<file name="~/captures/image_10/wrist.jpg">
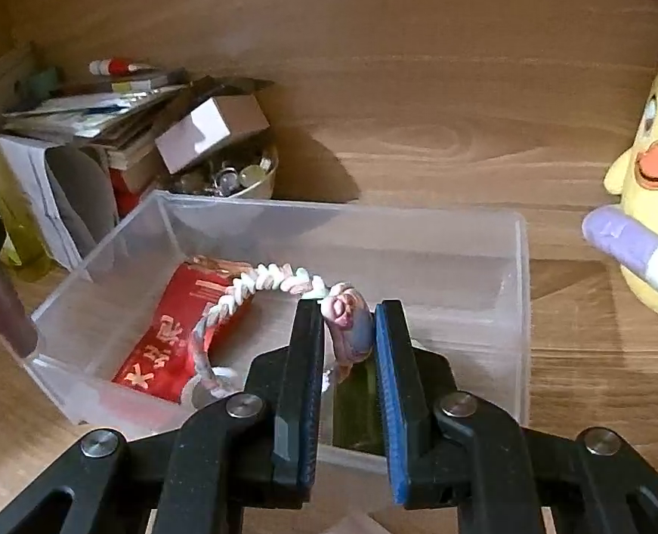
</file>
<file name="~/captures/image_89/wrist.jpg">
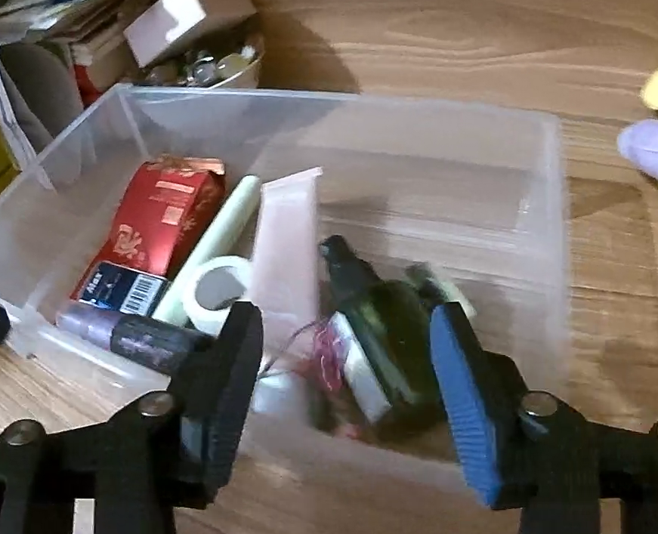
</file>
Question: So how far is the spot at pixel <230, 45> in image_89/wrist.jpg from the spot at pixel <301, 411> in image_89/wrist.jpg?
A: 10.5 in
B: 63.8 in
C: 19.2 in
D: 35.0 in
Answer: A: 10.5 in

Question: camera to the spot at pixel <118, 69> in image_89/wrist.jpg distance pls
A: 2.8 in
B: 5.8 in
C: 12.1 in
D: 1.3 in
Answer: C: 12.1 in

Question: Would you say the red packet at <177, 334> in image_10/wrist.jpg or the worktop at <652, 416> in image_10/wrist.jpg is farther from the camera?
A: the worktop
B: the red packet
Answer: B: the red packet

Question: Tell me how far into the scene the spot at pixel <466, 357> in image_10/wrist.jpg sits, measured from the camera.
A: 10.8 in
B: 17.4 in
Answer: A: 10.8 in

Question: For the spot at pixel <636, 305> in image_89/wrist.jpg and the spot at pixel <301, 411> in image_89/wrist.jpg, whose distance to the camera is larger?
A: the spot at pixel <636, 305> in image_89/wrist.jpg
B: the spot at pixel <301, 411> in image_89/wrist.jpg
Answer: A: the spot at pixel <636, 305> in image_89/wrist.jpg

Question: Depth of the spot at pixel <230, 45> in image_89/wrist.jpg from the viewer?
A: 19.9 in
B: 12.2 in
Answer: B: 12.2 in

